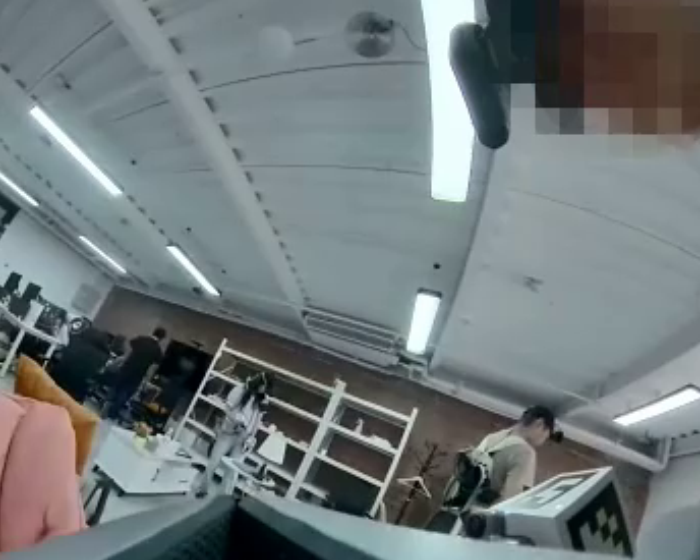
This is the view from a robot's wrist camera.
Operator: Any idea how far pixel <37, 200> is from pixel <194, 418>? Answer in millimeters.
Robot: 4311 mm or so.
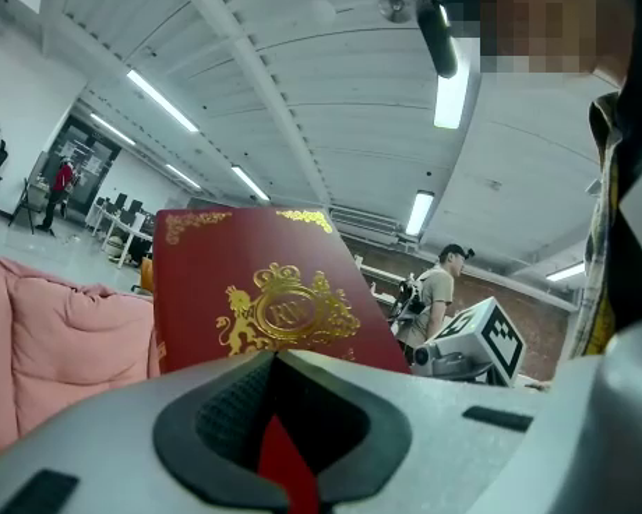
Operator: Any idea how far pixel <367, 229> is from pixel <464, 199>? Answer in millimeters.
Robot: 1867 mm or so.
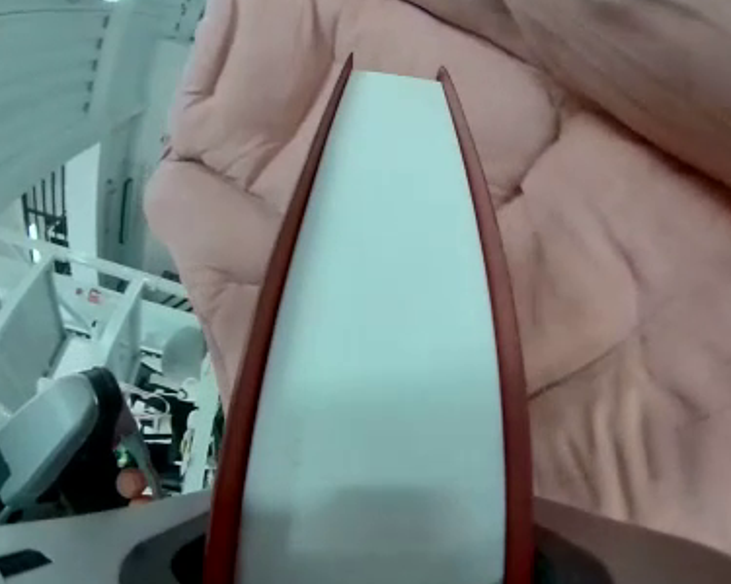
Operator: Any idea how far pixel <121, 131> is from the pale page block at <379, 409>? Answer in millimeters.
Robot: 4880 mm or so.
